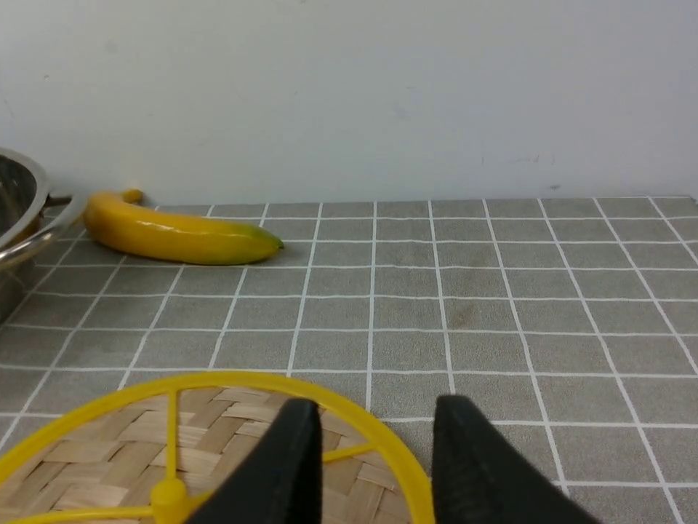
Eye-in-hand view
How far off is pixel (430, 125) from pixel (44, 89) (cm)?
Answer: 32
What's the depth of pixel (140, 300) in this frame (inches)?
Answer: 18
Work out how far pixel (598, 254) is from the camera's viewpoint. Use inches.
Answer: 19
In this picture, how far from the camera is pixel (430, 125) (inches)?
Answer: 22
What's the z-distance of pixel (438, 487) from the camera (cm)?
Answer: 11
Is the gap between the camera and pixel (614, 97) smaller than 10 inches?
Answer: No
